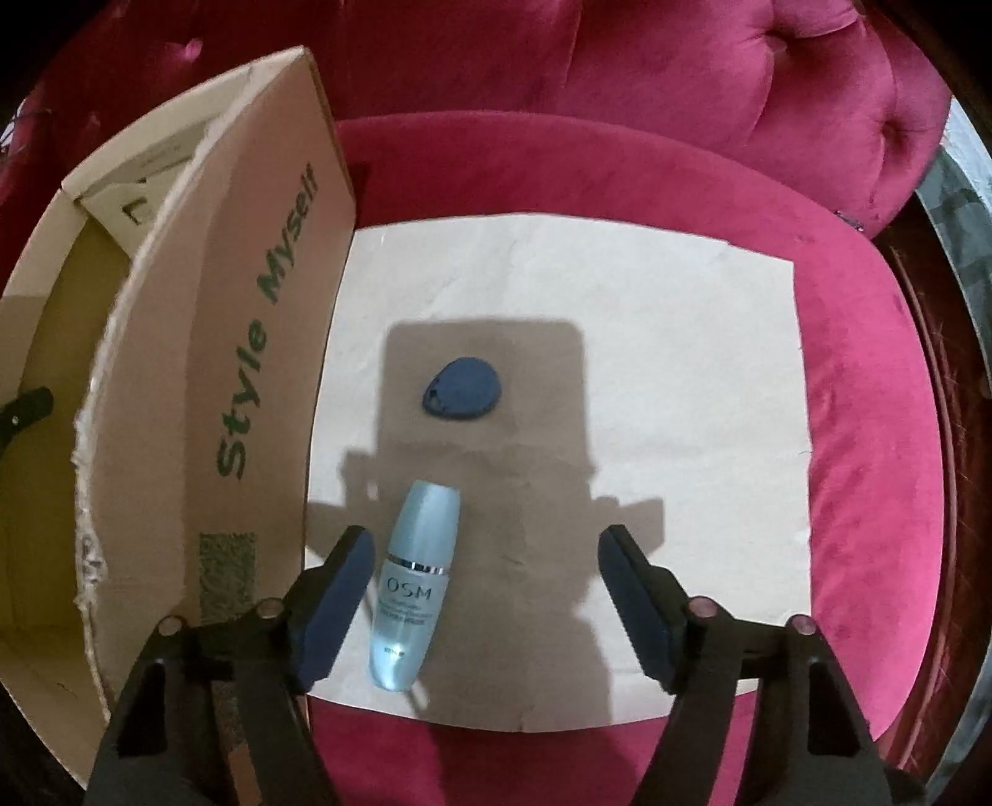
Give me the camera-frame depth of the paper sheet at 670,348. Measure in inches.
6.8 inches
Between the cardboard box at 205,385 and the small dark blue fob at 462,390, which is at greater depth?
the small dark blue fob
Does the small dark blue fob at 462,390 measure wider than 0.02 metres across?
yes
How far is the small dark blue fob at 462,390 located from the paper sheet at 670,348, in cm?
10.4 centimetres
